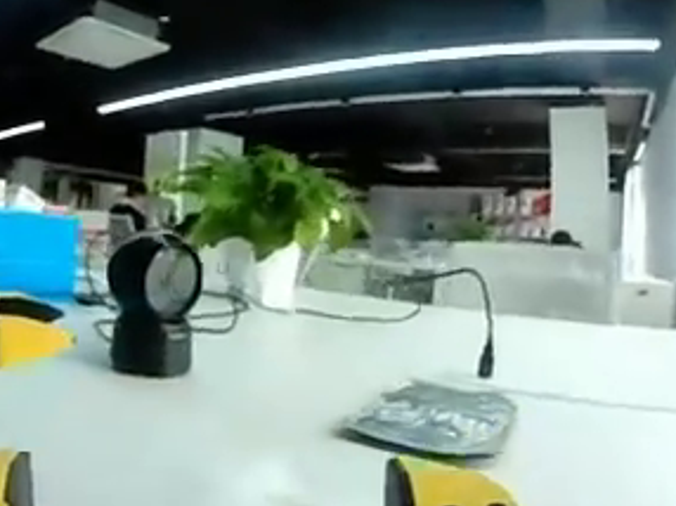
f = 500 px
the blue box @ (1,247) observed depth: 0.6 m
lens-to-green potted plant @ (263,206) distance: 0.9 m
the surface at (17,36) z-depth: 3.6 m
